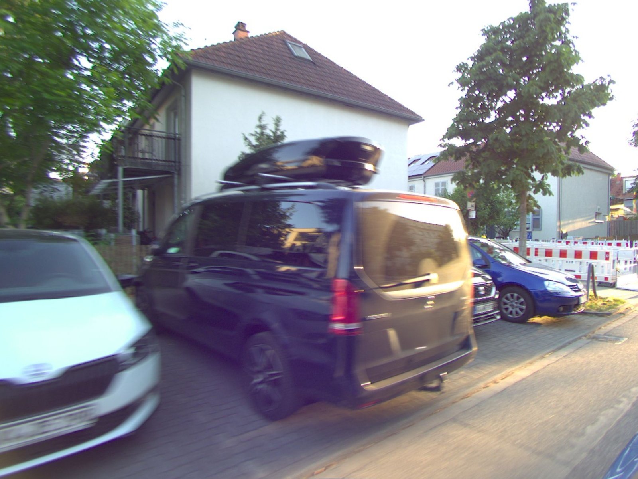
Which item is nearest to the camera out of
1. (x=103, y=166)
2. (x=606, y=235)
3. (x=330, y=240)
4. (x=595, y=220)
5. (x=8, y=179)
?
(x=330, y=240)

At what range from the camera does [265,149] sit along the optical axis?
434 centimetres

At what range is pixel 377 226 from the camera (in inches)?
111

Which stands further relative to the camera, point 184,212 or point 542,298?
point 542,298

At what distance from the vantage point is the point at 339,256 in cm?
272

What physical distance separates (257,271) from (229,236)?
0.60 metres

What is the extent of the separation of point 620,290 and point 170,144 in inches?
520

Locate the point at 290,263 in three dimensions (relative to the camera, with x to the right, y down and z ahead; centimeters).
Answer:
(-22, 18, 312)

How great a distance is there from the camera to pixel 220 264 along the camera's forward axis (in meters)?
3.89

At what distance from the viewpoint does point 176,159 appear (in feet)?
39.5

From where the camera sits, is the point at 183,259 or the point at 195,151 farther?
the point at 195,151

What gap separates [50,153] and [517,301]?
1230 cm

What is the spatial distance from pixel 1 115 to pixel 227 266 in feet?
30.6

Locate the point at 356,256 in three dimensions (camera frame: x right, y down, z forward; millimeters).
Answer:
(258, 110, 2714)

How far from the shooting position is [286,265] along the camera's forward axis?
122 inches

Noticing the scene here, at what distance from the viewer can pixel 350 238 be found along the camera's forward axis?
9.01ft

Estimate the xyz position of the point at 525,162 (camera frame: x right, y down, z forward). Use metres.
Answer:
(4.75, -1.69, 8.90)

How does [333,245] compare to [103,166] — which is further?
[103,166]

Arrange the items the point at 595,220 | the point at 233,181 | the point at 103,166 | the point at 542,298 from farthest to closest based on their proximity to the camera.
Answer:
the point at 595,220, the point at 103,166, the point at 542,298, the point at 233,181

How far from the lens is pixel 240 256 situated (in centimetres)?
370

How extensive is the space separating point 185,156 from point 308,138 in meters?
8.91

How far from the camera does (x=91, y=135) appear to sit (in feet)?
30.3

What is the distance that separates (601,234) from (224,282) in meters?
27.3
